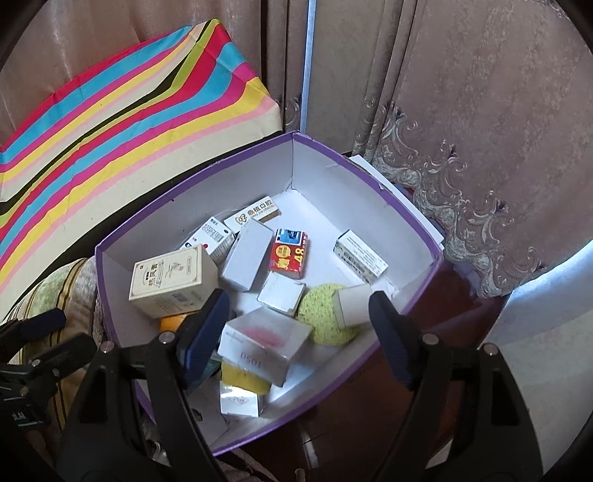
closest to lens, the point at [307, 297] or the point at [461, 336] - The point at [307, 297].
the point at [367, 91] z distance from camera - 78.6 centimeters.
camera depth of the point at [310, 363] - 24.2 centimeters.
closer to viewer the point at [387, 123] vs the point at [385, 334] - The point at [385, 334].
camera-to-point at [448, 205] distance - 75.2 centimeters.
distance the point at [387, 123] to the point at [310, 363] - 88.3 centimeters.
